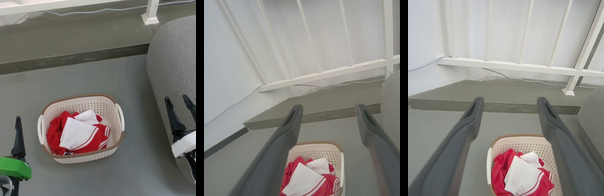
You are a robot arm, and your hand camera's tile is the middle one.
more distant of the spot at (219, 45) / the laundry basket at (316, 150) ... The spot at (219, 45).
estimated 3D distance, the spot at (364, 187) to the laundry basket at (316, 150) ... 222 mm.
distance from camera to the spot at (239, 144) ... 969 mm.
